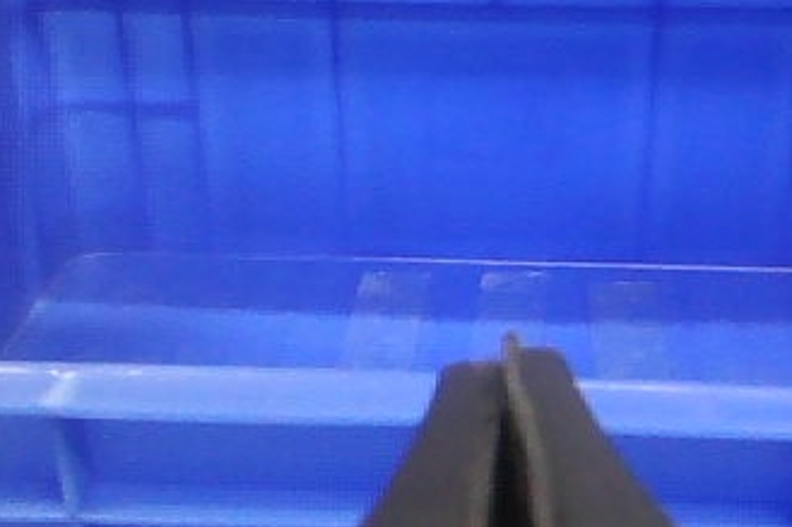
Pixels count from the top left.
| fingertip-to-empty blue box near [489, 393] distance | 0.6 in |
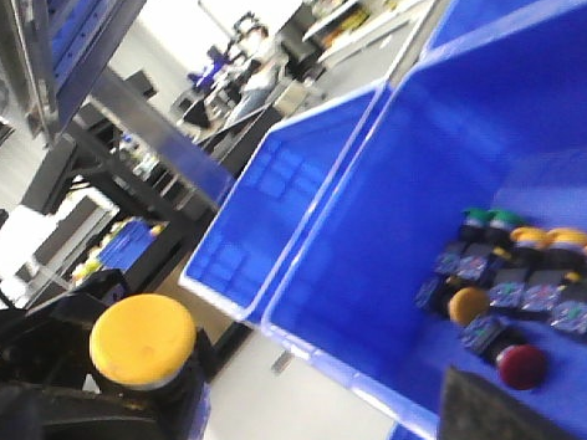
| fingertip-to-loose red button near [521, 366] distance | 17.2 in |
